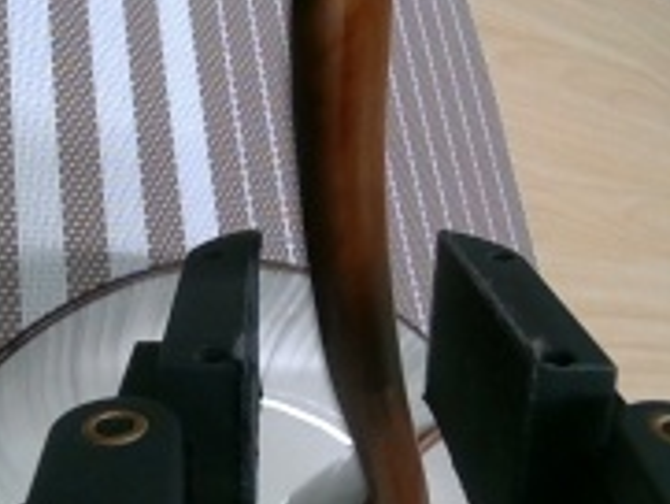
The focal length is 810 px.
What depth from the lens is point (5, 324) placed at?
0.562 feet

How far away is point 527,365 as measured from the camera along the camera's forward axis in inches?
3.05

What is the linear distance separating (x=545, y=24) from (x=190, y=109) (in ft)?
0.794

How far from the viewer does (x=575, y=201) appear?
363mm

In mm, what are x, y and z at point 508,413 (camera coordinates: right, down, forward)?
(17, 16, 81)

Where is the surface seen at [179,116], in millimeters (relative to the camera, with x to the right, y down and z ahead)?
(-44, -38, 225)

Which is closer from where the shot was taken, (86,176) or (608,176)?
(86,176)

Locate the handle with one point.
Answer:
[346, 38]

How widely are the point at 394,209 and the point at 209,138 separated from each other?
2.94 inches

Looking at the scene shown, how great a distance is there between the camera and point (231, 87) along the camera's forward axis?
24.2 cm

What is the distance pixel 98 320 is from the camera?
0.507 ft

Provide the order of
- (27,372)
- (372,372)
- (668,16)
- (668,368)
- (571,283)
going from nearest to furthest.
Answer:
(372,372) < (27,372) < (571,283) < (668,368) < (668,16)

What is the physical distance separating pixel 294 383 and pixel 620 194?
255 millimetres

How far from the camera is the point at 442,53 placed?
1.084 feet

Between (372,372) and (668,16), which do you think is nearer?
(372,372)

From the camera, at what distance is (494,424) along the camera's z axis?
3.38 inches

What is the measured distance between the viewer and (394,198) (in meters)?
0.277

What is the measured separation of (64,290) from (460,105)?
0.636ft
